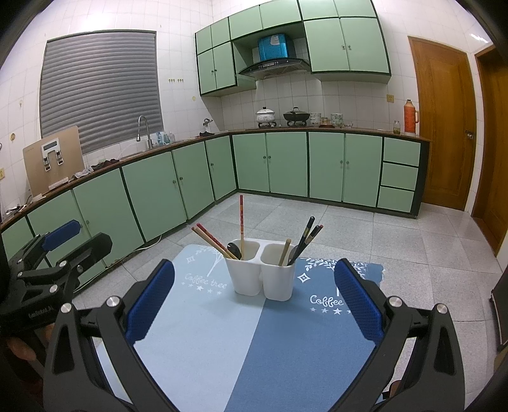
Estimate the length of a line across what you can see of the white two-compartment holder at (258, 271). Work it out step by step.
Real size ≈ 14.2 cm
Edges: (226, 264), (294, 273)
Apparent size = √((294 − 226)² + (273 − 264)²) = 69 px
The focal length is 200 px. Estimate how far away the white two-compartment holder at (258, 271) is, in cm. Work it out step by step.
Distance from the camera = focal length × real size ÷ apparent size = 200 × 14.2 ÷ 69 = 41.2 cm
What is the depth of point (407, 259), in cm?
104.4
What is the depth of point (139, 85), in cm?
156.6
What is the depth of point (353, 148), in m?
1.55
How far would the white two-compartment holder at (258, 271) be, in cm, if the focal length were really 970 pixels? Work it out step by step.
Distance from the camera = focal length × real size ÷ apparent size = 970 × 14.2 ÷ 69 = 199.6 cm
